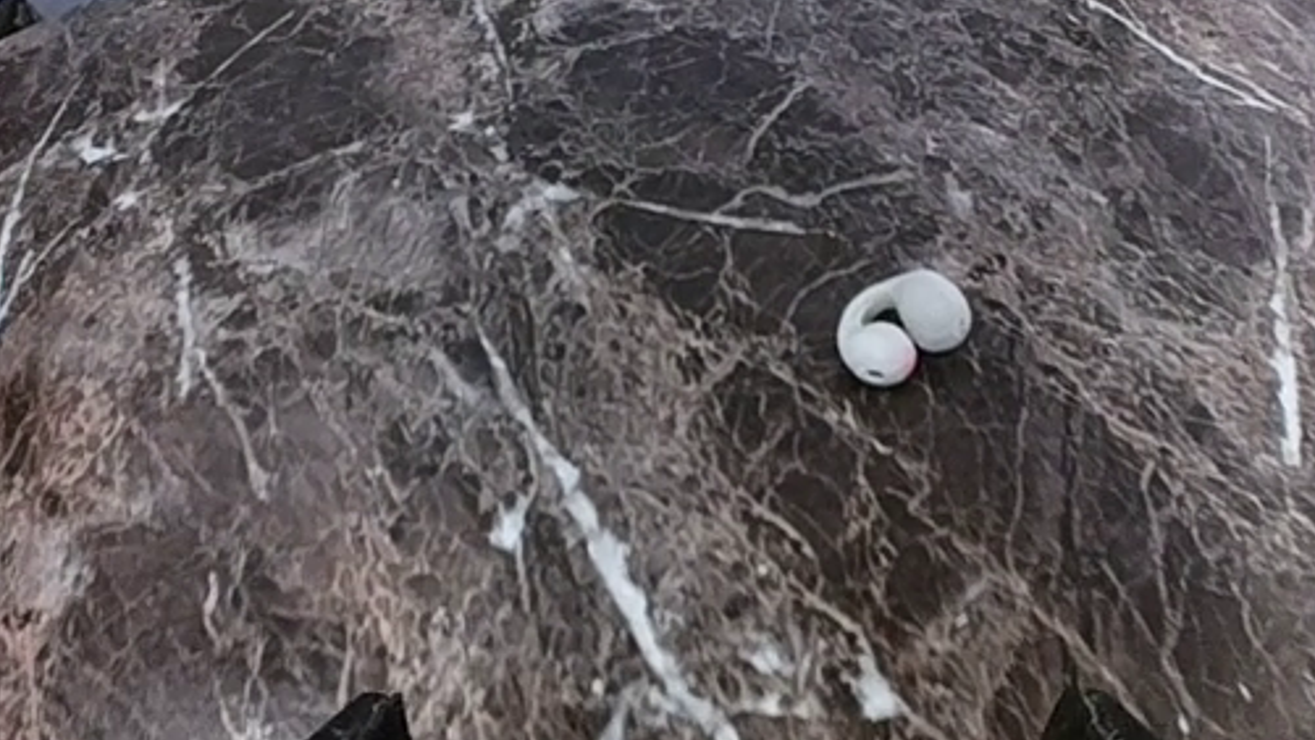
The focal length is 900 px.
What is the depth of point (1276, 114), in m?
0.24
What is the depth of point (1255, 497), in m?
0.16
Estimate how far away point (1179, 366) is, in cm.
17.9
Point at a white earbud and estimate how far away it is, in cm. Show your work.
Position in the image: (883, 355)
Opposite edges: (842, 360), (958, 289)
Apparent size = sqrt((958 - 842)**2 + (360 - 289)**2) = 136 px
True size ~ 2.8 cm
Depth = focal length * true size / apparent size = 900 * 2.8 / 136 = 18.5 cm
